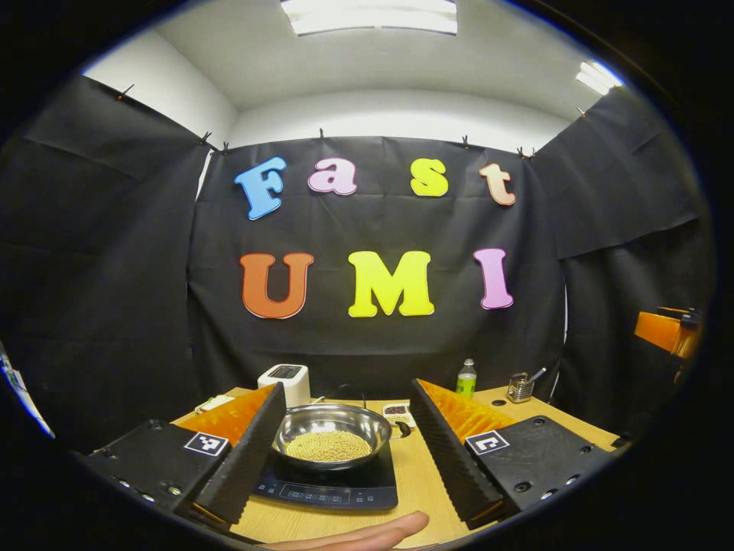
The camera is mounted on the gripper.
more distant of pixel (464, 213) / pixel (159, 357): pixel (464, 213)
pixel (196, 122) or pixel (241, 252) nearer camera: pixel (241, 252)
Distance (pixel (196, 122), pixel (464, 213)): 193.1 centimeters
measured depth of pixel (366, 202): 104.9 centimeters
